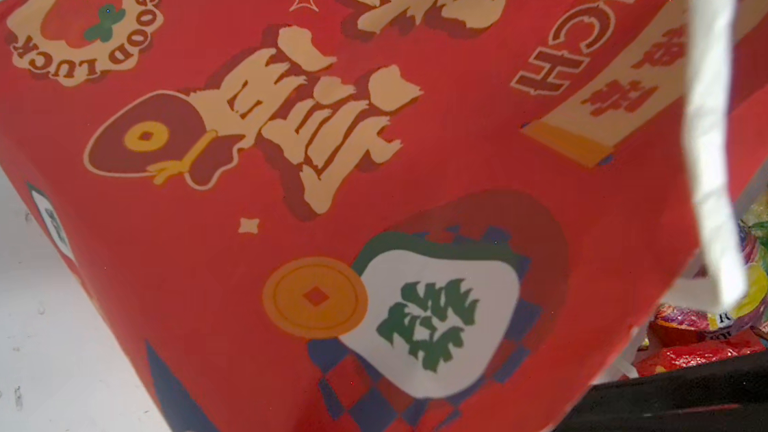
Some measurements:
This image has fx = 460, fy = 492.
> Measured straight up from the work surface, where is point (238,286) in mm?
171
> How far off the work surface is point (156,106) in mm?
144
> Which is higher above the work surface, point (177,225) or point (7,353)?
point (177,225)
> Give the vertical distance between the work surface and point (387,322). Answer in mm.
189
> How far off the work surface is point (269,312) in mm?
177
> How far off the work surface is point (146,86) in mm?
140
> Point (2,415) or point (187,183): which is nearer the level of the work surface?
point (2,415)
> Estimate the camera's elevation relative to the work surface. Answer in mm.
294
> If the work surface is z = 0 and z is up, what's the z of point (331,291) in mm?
182
